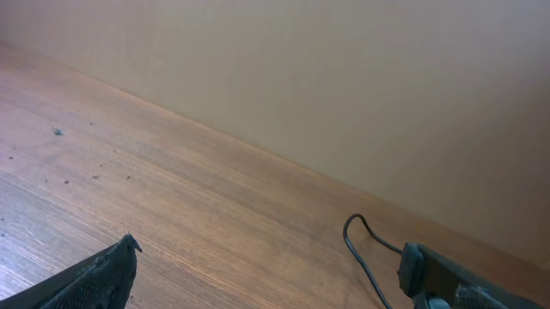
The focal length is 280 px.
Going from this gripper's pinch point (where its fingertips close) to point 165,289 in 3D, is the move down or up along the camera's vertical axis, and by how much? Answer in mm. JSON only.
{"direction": "down", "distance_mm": 101}

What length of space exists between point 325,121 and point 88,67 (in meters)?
0.616

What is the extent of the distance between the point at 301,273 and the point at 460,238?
0.420 metres

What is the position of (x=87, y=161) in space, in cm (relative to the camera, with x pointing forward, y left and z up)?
(40.9, 27.4, -1.2)

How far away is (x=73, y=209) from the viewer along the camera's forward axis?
1.070ft

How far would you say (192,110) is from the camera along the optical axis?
26.54 inches

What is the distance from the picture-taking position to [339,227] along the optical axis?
47.3cm

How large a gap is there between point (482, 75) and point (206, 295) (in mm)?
576

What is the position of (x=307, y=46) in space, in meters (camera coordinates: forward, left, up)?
(0.563, -0.071, 0.217)

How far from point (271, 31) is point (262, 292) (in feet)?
1.585

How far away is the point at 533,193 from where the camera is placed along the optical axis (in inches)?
21.15

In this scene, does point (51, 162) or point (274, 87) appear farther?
point (274, 87)

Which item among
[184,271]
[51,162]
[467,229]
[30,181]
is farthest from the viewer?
[467,229]

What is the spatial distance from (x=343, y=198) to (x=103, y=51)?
2.199 feet

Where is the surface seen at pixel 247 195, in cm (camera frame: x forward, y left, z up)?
(46.8, 4.2, -7.0)

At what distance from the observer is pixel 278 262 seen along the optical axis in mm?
356

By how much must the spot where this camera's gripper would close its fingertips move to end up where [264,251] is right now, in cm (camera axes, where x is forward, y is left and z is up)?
(27.2, 1.0, -9.3)

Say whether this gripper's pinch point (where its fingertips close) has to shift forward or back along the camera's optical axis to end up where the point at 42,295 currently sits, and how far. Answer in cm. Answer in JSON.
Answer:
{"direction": "back", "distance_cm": 3.6}

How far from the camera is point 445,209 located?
0.592 m

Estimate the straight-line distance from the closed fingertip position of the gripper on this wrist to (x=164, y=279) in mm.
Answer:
240

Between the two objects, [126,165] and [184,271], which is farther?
[126,165]

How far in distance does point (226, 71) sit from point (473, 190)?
579 millimetres

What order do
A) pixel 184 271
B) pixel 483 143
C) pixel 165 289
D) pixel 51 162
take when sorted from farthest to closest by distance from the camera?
pixel 483 143, pixel 51 162, pixel 184 271, pixel 165 289

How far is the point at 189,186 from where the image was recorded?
0.437 metres

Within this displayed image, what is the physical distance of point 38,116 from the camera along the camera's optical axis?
47.5 centimetres

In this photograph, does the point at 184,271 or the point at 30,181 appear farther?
the point at 30,181

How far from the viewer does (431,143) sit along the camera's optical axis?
0.559 meters
